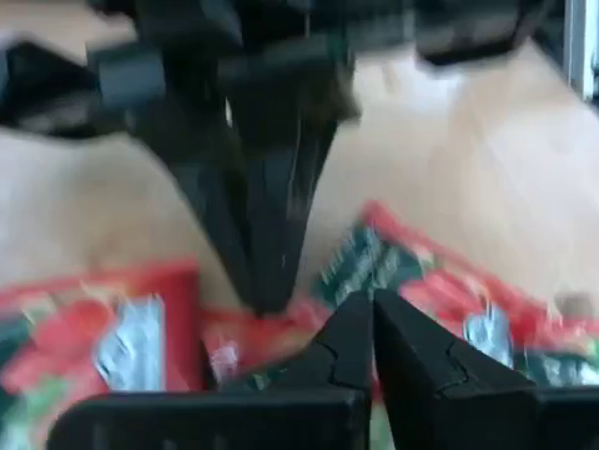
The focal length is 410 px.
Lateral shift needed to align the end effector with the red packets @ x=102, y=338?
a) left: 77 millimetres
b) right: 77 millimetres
a)
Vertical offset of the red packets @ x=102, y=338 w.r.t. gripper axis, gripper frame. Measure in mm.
down: 15 millimetres
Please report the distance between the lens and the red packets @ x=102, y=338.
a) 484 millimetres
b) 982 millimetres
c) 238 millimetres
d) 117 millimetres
d)
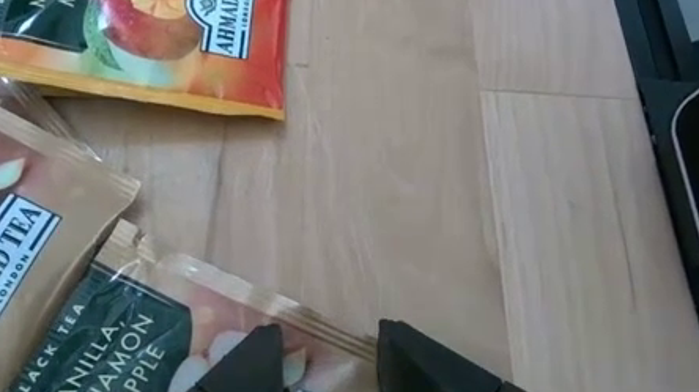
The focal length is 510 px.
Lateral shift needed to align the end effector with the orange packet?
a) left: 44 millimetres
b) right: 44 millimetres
a)
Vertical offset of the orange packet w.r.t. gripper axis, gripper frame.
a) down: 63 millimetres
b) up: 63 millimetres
b)
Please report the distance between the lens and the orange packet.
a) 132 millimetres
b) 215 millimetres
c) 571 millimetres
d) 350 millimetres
a)
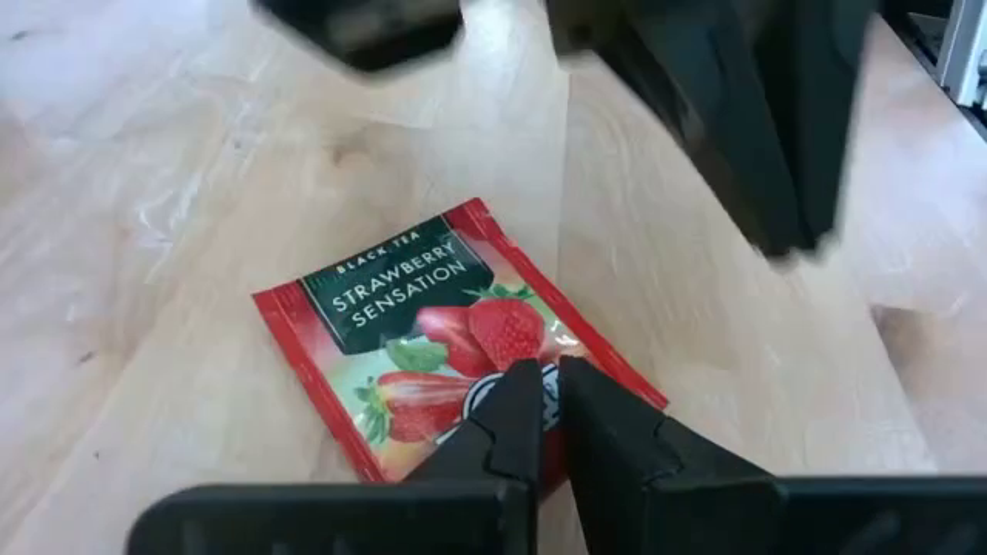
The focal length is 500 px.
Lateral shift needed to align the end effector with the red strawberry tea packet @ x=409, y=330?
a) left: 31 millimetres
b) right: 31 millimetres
a)
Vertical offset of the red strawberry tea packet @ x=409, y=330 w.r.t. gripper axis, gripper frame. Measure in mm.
up: 5 millimetres
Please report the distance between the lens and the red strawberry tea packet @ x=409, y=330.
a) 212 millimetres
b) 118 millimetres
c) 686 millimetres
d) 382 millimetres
b)
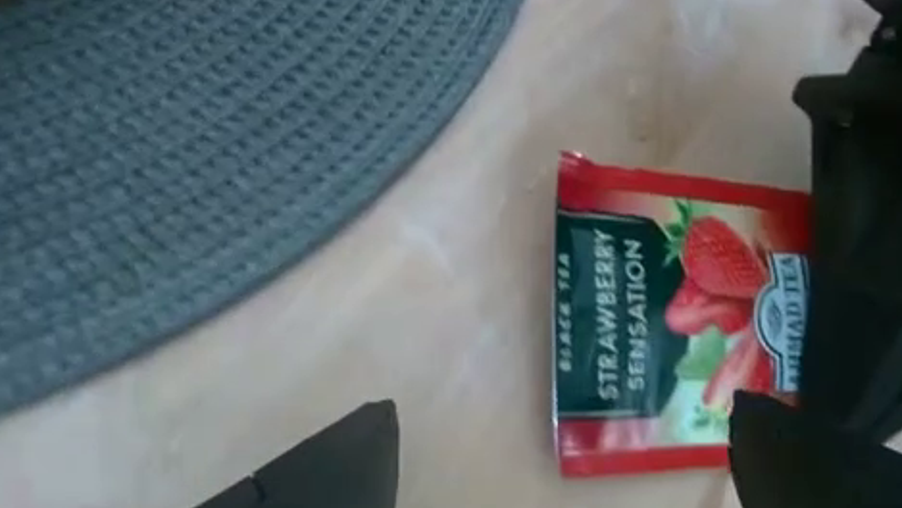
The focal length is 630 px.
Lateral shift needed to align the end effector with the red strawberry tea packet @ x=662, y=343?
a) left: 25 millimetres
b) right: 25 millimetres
b)
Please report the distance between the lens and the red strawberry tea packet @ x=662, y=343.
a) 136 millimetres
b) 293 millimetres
a)
